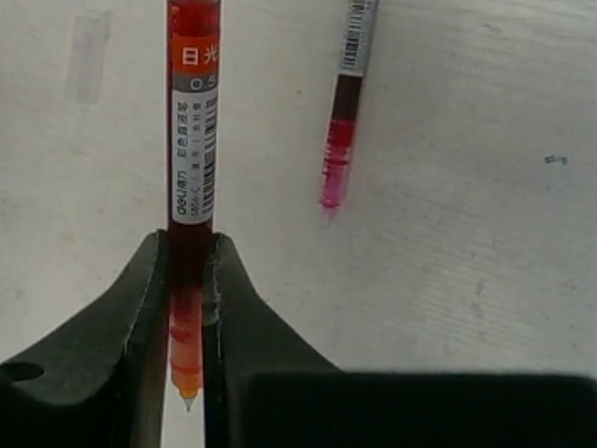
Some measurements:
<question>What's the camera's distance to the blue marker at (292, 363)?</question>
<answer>This image doesn't seem to have a blue marker in it.</answer>
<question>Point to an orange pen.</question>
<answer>(193, 83)</answer>
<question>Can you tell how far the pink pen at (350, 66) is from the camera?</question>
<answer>About 248 mm</answer>
